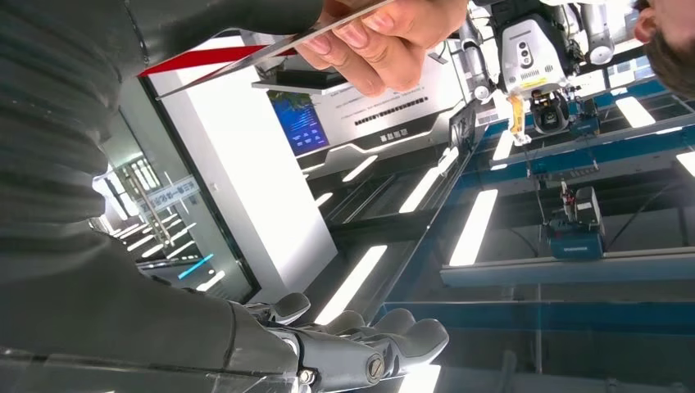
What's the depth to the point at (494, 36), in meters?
~1.767 meters

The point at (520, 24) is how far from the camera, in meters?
~1.644 meters

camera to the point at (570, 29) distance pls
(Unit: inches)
~66.2 inches

